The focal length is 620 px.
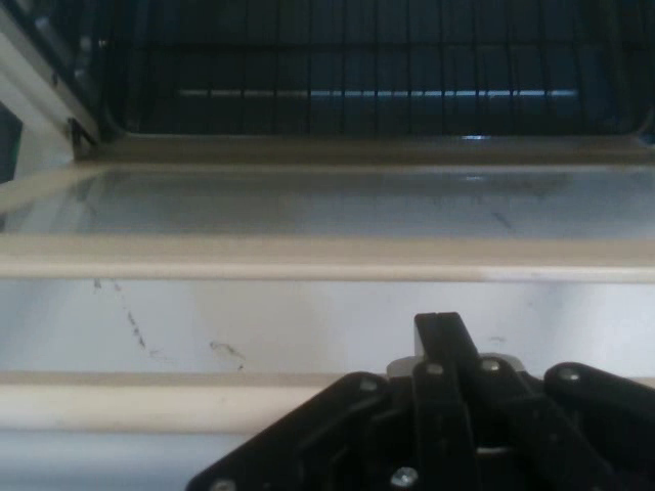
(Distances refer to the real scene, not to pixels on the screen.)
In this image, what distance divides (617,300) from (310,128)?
0.248 metres

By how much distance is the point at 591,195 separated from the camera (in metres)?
0.454

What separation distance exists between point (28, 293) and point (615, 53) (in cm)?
45.2

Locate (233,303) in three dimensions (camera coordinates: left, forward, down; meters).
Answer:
(0.066, 0.433, 0.041)

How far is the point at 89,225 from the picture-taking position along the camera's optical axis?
445 millimetres

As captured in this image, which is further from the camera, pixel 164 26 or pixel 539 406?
pixel 164 26

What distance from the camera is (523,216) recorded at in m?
0.452

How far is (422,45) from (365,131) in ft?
0.261

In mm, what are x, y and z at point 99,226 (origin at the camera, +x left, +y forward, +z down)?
(164, 447, -13)

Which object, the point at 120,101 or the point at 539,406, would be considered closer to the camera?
the point at 539,406

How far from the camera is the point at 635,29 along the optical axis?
0.441 m

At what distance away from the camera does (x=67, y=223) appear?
43.7 centimetres

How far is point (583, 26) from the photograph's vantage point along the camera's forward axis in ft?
1.523

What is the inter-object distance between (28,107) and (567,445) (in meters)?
0.353

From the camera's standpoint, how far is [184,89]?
456 mm

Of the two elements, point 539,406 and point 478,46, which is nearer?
point 539,406

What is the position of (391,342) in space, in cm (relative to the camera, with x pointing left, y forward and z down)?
(-4.4, 42.6, 6.7)

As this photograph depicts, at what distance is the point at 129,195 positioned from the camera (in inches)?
17.81

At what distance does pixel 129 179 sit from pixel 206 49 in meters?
0.112

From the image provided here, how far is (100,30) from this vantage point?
1.337 feet

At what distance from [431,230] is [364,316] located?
80 mm
